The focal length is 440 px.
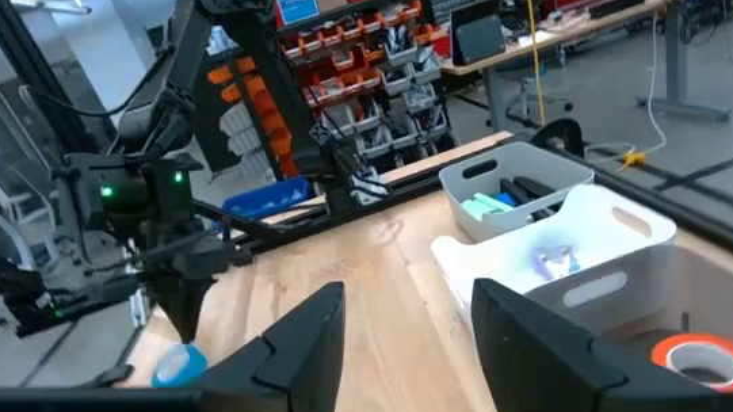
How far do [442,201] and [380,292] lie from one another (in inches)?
9.82

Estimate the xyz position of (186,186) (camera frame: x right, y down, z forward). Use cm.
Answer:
(-20.4, -2.2, 49.2)

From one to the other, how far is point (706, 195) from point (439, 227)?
193.9cm

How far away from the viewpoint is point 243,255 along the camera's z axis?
53.5 centimetres

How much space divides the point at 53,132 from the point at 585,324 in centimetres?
76.3

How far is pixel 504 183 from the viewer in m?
0.645

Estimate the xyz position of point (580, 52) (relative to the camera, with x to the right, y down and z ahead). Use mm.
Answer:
(2440, -1749, 5027)

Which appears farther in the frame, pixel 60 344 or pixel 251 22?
pixel 60 344

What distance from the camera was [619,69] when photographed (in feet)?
13.274

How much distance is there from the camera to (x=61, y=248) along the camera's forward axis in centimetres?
326.6

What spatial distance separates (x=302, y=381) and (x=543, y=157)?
0.607 meters

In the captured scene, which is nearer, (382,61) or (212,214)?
(212,214)

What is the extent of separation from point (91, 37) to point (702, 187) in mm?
5004

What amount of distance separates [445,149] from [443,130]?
0.388 ft

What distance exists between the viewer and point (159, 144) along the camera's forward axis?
0.465 m

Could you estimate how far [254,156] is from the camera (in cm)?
287.4

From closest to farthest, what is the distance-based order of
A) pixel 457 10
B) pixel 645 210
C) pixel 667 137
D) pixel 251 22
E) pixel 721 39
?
pixel 645 210 < pixel 251 22 < pixel 457 10 < pixel 667 137 < pixel 721 39

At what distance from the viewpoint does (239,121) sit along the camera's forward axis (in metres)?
2.756

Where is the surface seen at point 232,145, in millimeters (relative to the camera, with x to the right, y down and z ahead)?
(-847, -378, 2765)

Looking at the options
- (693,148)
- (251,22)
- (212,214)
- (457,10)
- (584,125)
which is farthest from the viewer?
(584,125)

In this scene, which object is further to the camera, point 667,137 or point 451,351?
point 667,137

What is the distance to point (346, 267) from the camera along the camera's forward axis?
0.649 m

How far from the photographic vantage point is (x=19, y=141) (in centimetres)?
388.6
